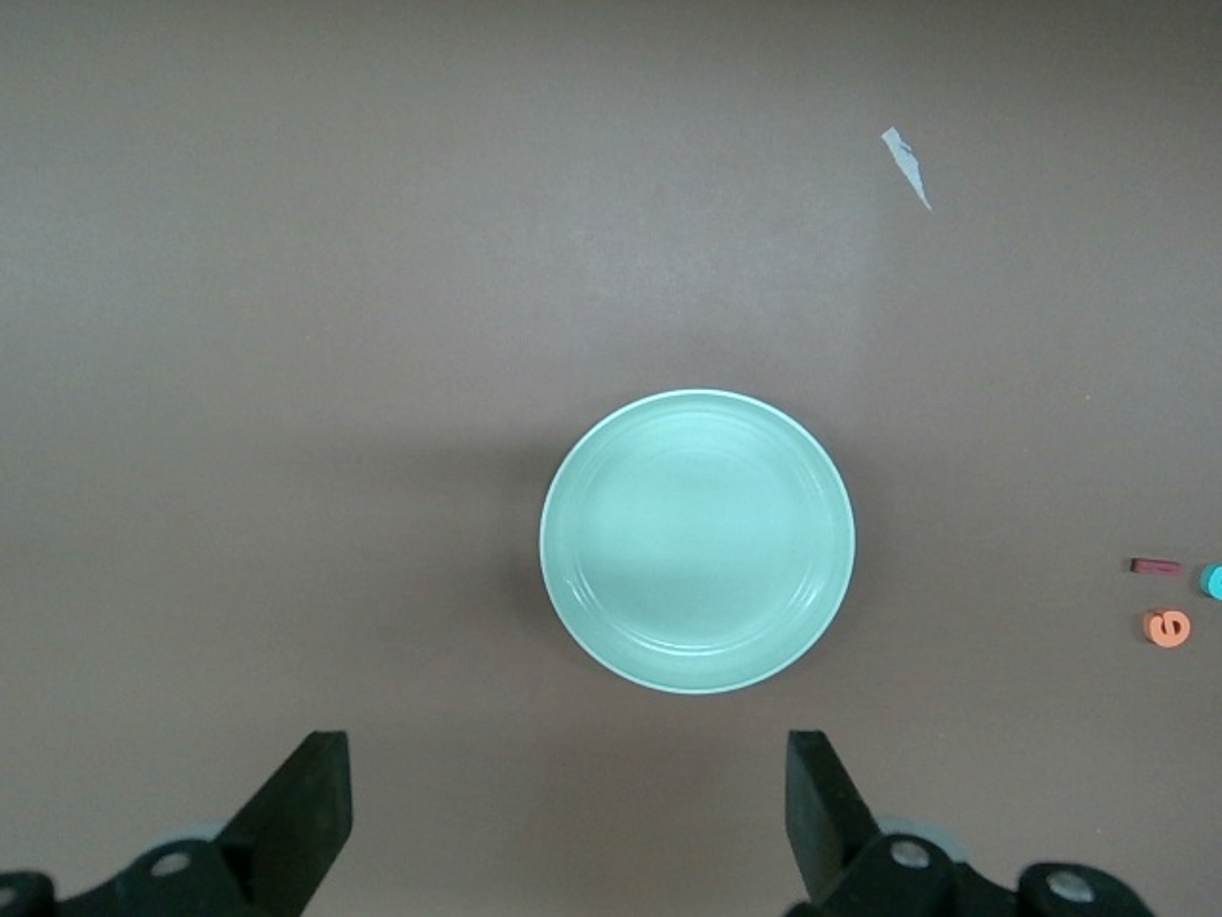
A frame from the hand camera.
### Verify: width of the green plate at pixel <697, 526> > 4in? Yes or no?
Yes.

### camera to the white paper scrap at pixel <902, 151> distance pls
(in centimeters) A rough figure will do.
45

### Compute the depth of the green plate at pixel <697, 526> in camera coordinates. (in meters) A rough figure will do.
0.48

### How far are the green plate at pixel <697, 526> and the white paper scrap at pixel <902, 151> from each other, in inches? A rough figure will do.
10

